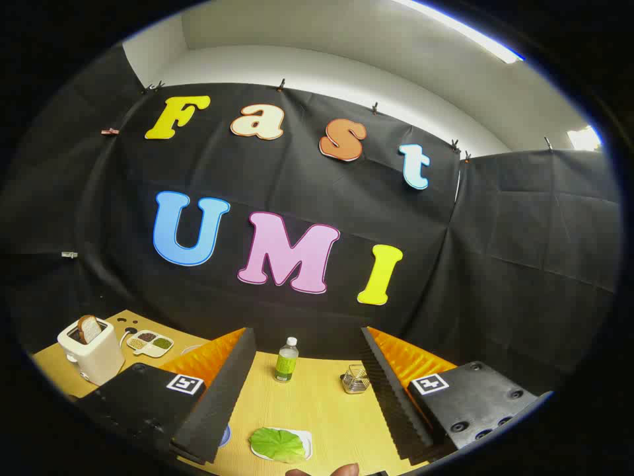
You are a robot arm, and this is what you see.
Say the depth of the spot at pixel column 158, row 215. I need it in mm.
718
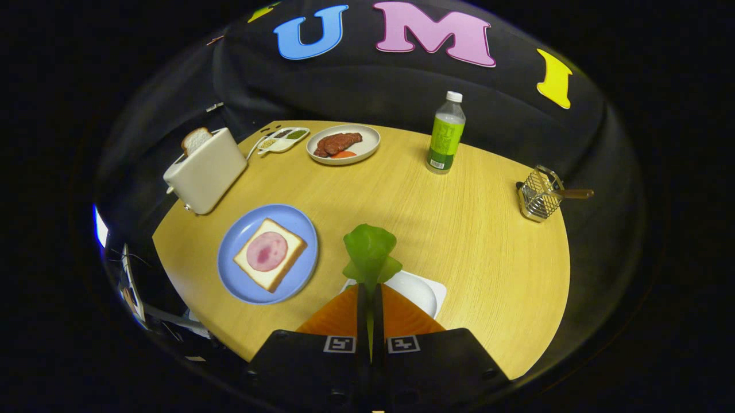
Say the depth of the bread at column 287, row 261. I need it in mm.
252
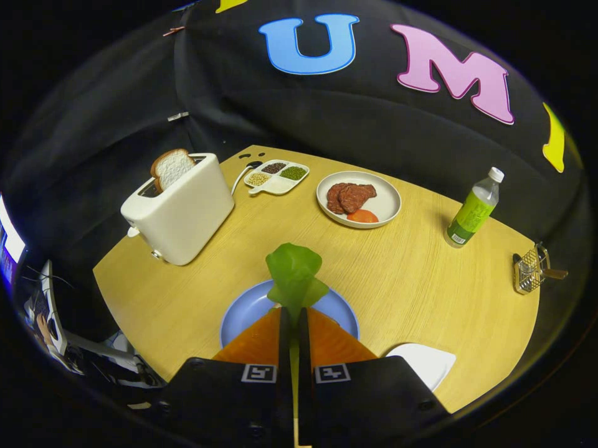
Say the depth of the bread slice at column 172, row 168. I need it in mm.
316
